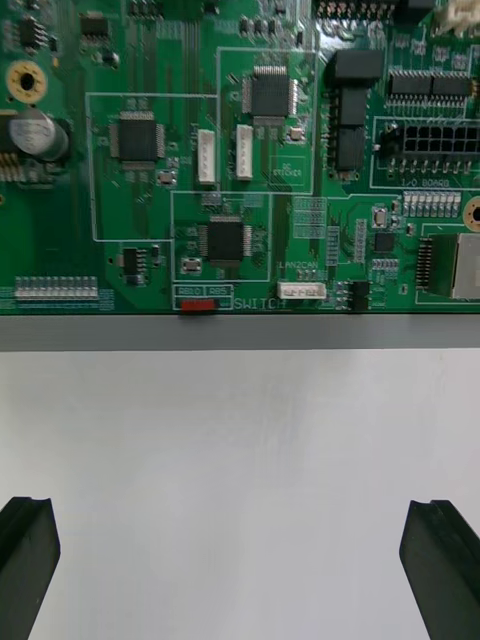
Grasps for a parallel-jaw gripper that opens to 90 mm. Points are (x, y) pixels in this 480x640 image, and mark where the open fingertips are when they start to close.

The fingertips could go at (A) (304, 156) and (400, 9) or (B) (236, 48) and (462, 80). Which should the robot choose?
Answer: B

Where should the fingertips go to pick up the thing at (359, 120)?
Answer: [[270, 90], [430, 79]]

